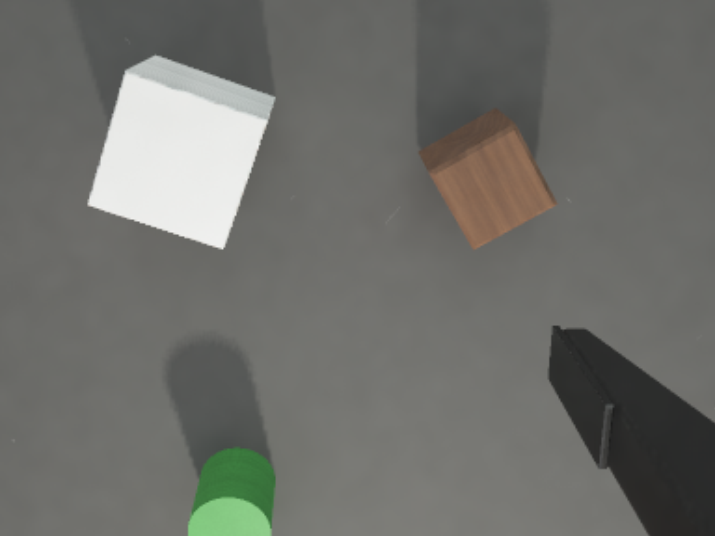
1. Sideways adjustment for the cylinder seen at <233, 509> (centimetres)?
Close to 2.4 centimetres left.
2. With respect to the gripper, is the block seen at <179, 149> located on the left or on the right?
Left for the block seen at <179, 149>.
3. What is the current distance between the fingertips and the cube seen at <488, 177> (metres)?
Around 0.118 metres to the cube seen at <488, 177>.
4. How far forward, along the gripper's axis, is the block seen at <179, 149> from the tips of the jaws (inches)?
About 3.5 inches, forward only.
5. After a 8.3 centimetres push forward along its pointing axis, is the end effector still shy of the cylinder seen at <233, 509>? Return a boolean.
True
